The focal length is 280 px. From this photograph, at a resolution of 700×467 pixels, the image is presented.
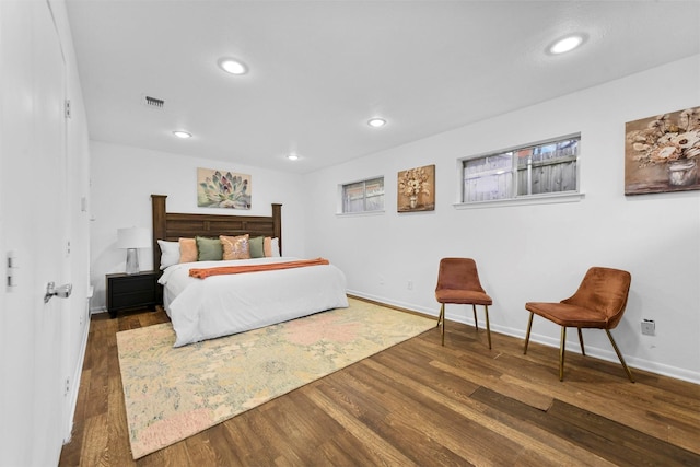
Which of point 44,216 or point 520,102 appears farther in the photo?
point 520,102

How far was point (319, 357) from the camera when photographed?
2.45 m

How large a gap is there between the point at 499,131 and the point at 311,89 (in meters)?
2.06

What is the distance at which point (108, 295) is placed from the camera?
3514 millimetres

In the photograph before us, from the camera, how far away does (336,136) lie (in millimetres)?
3670

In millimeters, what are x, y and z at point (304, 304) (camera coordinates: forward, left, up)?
(3518, 569, -891)

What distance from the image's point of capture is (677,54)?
2035mm

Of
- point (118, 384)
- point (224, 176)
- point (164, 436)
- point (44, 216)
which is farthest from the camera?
point (224, 176)

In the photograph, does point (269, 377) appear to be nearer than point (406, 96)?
Yes

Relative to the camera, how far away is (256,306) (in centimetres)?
312

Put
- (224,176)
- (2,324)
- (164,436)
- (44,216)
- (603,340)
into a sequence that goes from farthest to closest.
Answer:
(224,176), (603,340), (164,436), (44,216), (2,324)

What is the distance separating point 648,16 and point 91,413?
412 centimetres

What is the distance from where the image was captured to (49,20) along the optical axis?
115 centimetres

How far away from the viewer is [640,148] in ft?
7.35

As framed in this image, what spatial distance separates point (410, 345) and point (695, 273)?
86.6 inches

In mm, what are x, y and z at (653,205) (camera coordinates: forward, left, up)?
(2211, -2390, 224)

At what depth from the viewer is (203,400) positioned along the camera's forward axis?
1.83 m

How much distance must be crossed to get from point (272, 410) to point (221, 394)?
418 millimetres

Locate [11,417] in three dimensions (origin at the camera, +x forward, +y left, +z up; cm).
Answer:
(67, 81, -44)

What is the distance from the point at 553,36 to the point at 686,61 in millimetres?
1165

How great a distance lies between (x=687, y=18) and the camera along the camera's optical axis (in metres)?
1.70

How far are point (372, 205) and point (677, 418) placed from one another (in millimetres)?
3768
